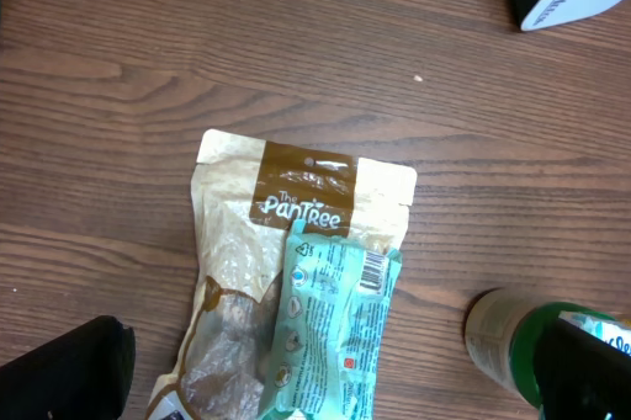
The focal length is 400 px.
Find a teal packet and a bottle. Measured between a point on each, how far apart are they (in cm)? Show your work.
Teal packet: at (339, 276), depth ≈ 24.9 cm
Bottle: at (509, 317), depth ≈ 24.5 cm
Gap across the image ≈ 10.8 cm
Depth gap = 24.9 − 24.5 = 0.4 cm
Distance = √(gap across the image² + depth gap²) = √(10.8² + 0.4²) = 10.8 cm
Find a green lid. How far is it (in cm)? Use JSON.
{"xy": [520, 371], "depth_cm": 22.1}
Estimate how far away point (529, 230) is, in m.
0.31
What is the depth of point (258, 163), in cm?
28.0
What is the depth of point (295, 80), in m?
0.30
